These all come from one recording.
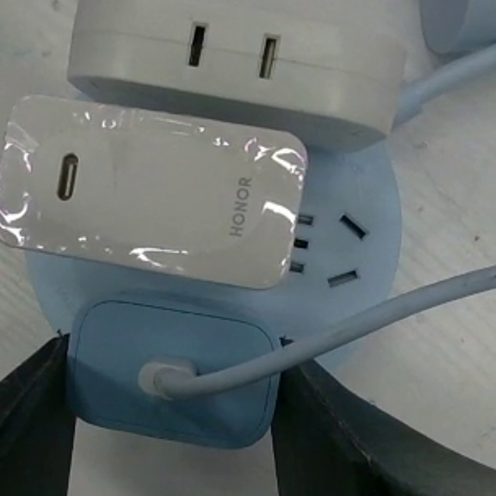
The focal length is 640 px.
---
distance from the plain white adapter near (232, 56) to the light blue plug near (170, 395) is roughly 63 millimetres
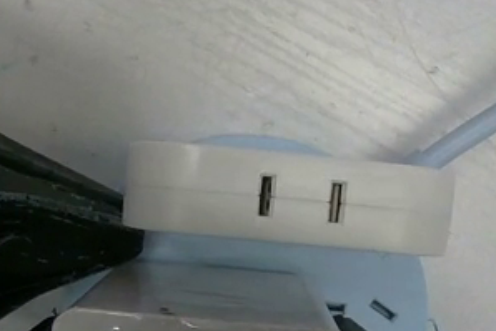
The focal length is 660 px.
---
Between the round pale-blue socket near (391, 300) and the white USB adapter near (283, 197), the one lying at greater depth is the round pale-blue socket.
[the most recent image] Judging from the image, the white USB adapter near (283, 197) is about 61 millimetres long.
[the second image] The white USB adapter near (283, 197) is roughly 15 millimetres across.
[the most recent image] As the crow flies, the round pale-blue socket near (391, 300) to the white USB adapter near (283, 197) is 80 millimetres.
